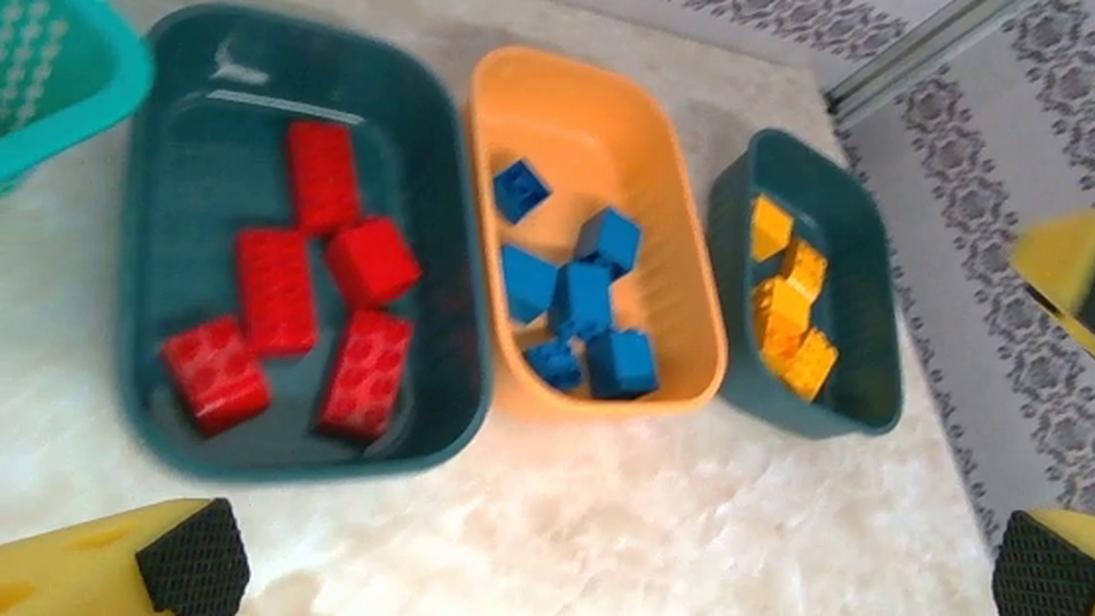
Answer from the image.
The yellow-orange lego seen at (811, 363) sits 0.607 meters from the camera.
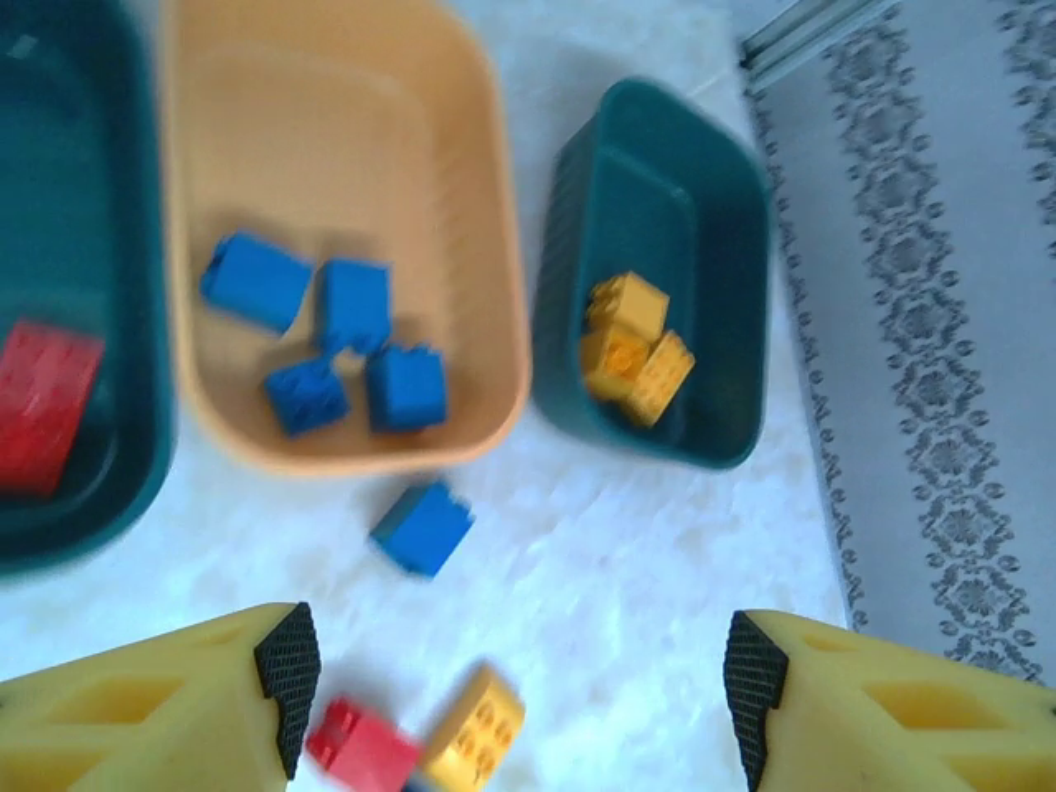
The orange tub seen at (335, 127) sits 0.364 meters from the camera.
